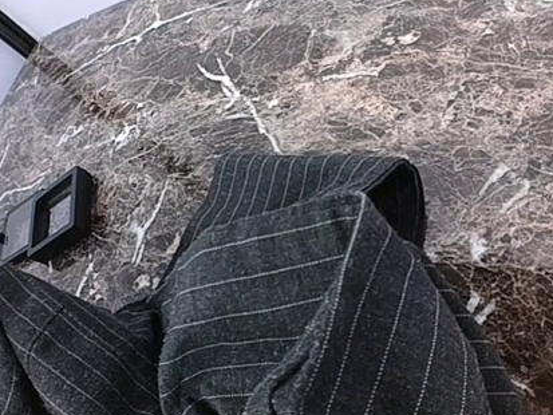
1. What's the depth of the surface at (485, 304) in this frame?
~20.3 centimetres
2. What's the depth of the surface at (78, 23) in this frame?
~63.0 centimetres
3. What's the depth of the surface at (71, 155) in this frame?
~44.5 centimetres
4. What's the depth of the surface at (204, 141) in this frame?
~35.0 centimetres
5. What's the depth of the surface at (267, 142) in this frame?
~31.8 centimetres
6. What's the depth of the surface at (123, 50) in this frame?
~49.8 centimetres
